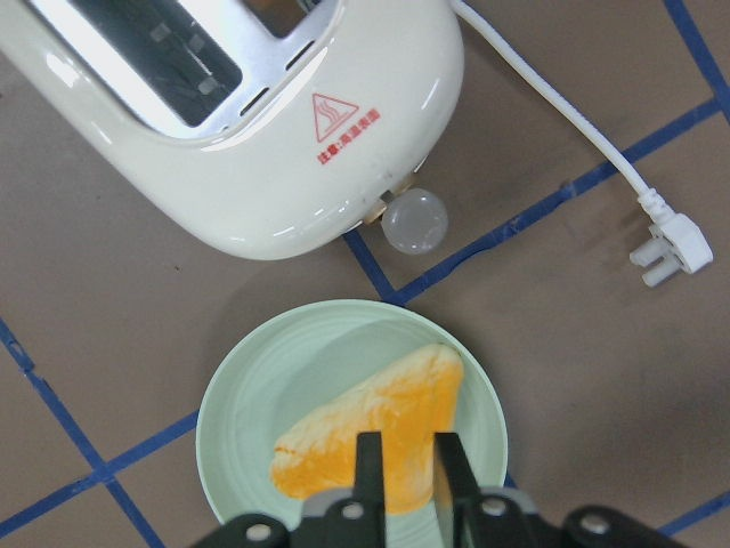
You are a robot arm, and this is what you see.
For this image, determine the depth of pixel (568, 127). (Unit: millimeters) It's 322 millimeters away.
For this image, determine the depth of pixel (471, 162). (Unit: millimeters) It's 328 millimeters away.
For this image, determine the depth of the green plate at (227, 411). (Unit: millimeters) It's 348 millimeters away.
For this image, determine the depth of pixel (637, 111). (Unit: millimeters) It's 319 millimeters away.
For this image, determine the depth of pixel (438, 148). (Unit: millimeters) It's 327 millimeters away.
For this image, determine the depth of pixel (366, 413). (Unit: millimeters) It's 311 millimeters away.
